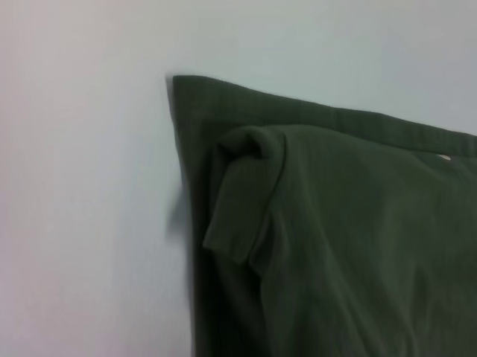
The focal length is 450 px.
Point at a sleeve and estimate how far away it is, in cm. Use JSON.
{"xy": [249, 155], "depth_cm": 18.0}
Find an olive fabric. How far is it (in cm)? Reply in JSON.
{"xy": [335, 215], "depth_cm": 19.6}
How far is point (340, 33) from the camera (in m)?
0.27
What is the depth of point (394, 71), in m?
0.30
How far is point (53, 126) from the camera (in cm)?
16.5
